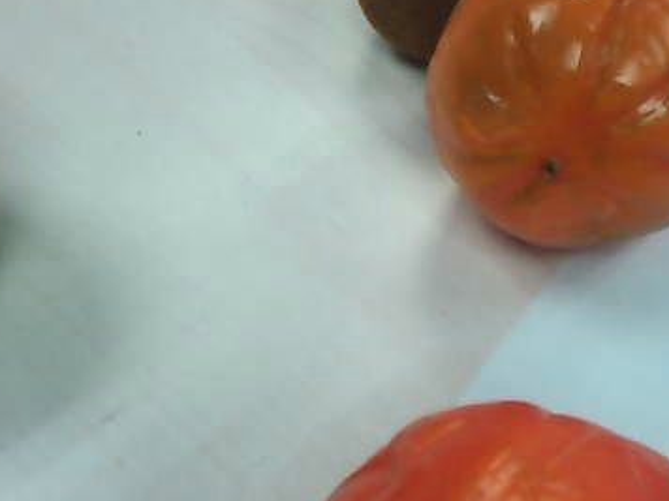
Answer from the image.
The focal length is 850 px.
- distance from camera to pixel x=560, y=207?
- 18.9 cm
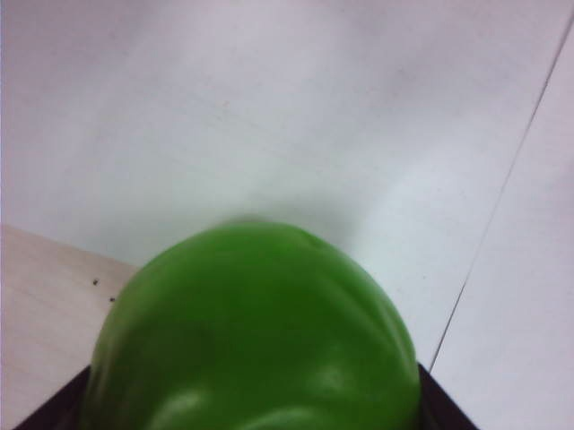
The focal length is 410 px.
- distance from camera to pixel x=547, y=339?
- 17.2 cm
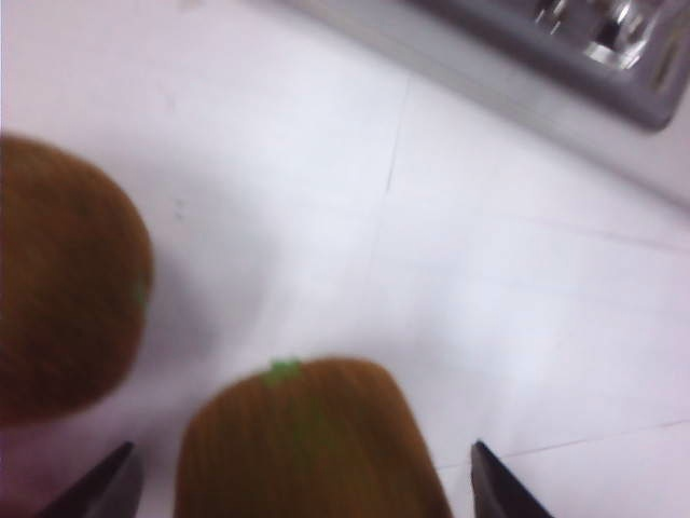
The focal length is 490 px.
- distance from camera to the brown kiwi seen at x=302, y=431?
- 9.3 cm
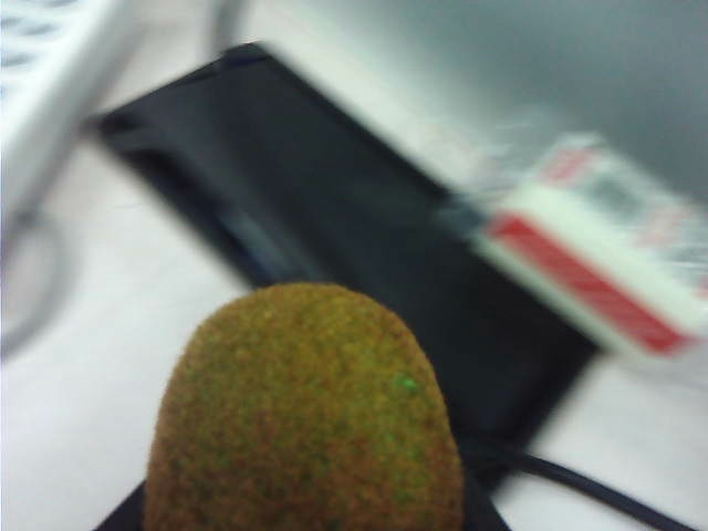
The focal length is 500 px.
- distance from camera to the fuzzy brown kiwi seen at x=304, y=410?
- 7.5 cm
